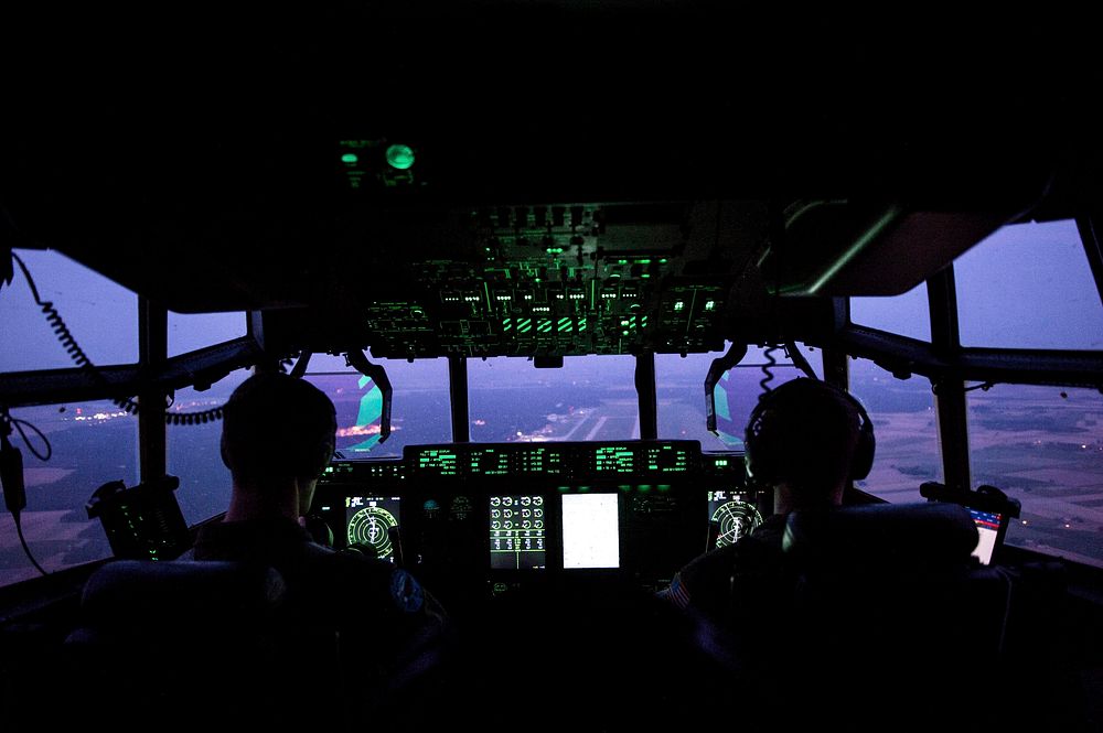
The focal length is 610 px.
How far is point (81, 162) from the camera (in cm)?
81.0
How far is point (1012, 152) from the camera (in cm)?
80.5
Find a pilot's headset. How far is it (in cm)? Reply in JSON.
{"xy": [804, 431], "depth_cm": 99.3}
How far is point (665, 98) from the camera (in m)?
0.848
